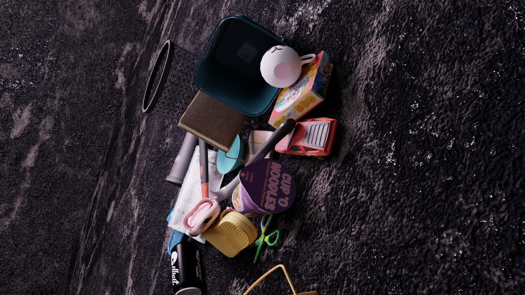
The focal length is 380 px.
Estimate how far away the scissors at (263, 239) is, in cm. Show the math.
Edge pixels: (272, 215), (253, 261)
Actual size across the line of sight ≈ 11.5 cm
Size in pixels = √((272 - 253)² + (261 - 215)²) = 50 px
Distance = focal length · actual size / size in pixels = 380 · 11.5 / 50 = 87.4 cm
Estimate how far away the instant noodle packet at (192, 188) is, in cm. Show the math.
Edge pixels: (213, 150), (185, 234)
Actual size across the line of sight ≈ 26.7 cm
Size in pixels = √((213 - 185)² + (234 - 150)²) = 89 px
Distance = focal length · actual size / size in pixels = 380 · 26.7 / 89 = 114.0 cm
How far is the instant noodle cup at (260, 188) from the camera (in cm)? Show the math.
Edge pixels: (232, 195), (296, 195)
Actual size across the line of sight ≈ 14.3 cm
Size in pixels = 296 - 232 = 64 px
Distance = focal length · actual size / size in pixels = 380 · 14.3 / 64 = 84.9 cm
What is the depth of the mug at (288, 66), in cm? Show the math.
Edge pixels: (261, 59), (315, 59)
Actual size across the line of sight ≈ 11.6 cm
Size in pixels = 315 - 261 = 54 px
Distance = focal length · actual size / size in pixels = 380 · 11.6 / 54 = 81.6 cm
